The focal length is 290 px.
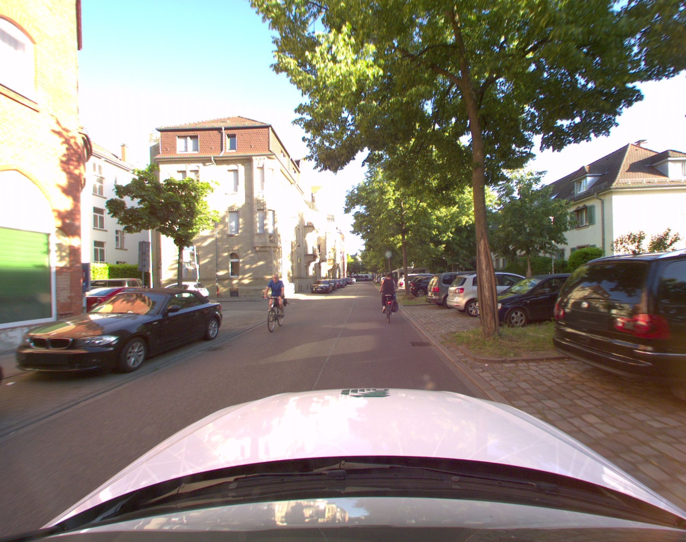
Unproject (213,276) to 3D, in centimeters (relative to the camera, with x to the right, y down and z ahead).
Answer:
(-1090, 49, 2558)

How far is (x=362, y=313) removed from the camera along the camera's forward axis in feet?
41.3

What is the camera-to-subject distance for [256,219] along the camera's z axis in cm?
2519

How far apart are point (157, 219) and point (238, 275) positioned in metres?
12.5

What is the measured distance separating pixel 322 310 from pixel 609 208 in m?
19.9

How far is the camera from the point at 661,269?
306 centimetres

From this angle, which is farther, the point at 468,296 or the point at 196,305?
the point at 468,296

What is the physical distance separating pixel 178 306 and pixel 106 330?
5.00ft

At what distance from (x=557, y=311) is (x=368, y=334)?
15.0 feet

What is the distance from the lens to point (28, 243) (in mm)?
17984

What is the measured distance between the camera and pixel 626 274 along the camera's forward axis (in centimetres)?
325

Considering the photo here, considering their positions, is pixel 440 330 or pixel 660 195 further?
pixel 660 195

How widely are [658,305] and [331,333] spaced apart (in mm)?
6536

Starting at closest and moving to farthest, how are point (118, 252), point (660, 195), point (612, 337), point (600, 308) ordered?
point (612, 337), point (600, 308), point (660, 195), point (118, 252)

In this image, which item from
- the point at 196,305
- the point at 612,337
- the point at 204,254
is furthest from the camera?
the point at 204,254

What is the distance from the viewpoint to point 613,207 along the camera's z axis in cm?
1801

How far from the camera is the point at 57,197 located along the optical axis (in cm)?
813

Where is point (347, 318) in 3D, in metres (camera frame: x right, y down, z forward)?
(0.18, 1.77, 10.90)

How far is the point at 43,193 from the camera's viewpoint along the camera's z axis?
7825 mm

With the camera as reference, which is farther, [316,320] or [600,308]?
[316,320]

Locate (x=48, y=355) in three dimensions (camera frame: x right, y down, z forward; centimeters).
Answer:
(-462, 132, 490)

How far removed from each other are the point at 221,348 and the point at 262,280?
729 inches

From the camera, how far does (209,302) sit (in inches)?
319
